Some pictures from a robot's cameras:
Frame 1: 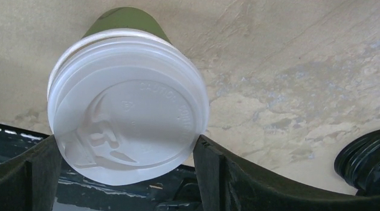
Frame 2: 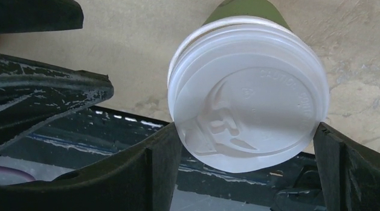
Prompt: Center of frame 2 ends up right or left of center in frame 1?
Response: Left.

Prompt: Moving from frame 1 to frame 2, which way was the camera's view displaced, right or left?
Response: Left.

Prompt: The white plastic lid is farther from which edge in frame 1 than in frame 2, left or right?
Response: Right.

